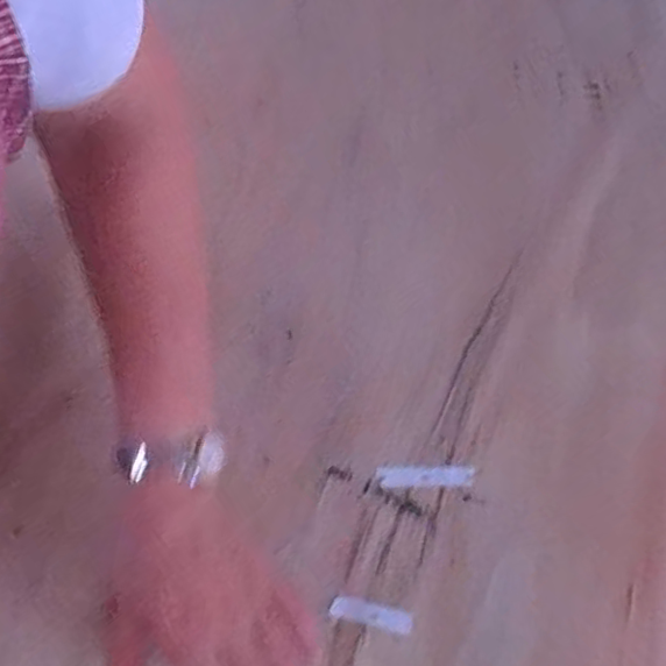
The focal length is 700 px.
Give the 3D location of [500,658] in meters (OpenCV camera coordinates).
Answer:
(0.113, 0.221, 0.472)

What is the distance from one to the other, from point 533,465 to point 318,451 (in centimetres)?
16.0

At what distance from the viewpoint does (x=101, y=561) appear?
18.25 inches

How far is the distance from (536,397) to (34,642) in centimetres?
38.6

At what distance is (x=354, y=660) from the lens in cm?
47.1

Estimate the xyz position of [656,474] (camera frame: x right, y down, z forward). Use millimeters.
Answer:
(236, 103, 507)

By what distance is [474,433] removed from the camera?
20.63 inches

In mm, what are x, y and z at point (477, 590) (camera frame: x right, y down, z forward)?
(102, 181, 488)

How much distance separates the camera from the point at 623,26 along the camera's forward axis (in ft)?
2.108

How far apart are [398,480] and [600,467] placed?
0.148 m

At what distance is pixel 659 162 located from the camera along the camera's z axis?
59.9 cm

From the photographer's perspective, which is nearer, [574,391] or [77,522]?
[77,522]

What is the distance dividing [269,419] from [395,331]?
12.0 centimetres

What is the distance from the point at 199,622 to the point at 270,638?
0.140ft

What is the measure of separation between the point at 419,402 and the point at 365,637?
0.560ft

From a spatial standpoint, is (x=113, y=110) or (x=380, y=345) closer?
(x=113, y=110)

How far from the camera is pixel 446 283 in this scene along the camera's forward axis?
0.558 meters

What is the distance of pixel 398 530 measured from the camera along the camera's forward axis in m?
0.500

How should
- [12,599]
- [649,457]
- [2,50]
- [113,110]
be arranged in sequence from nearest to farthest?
1. [2,50]
2. [113,110]
3. [12,599]
4. [649,457]

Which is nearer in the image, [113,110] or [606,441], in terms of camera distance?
[113,110]

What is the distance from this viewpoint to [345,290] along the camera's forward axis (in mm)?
553

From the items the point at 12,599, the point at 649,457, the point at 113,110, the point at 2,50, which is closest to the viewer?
the point at 2,50

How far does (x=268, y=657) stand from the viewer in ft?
1.303
